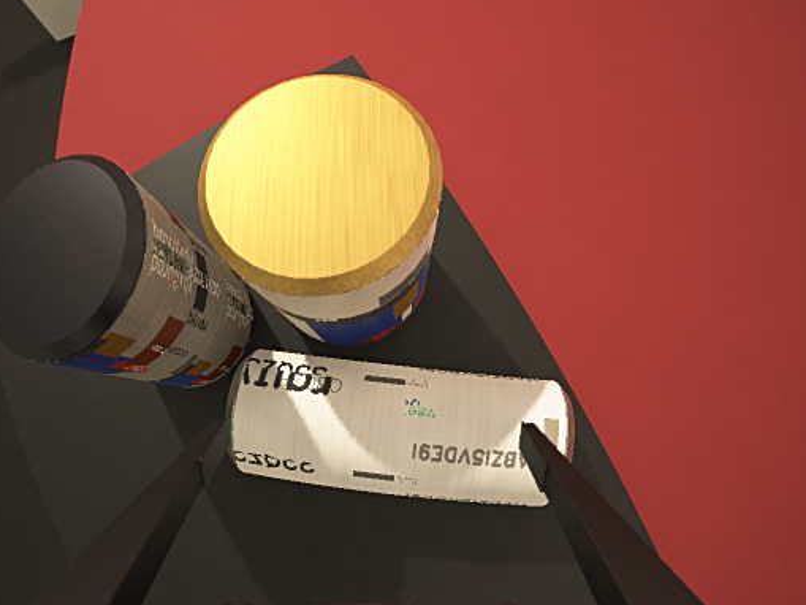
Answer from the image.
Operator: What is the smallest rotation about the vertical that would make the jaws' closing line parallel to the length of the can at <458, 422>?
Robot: 6 deg
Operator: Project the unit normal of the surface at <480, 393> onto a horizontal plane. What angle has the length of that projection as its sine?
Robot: 43 deg
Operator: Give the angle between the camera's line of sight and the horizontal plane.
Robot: 78 deg
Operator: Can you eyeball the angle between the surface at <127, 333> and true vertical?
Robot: 0 deg
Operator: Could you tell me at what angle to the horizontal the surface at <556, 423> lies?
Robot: 19 deg
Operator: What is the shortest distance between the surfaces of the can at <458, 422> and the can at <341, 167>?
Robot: 0.8 centimetres
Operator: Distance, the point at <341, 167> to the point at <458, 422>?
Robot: 9.9 centimetres
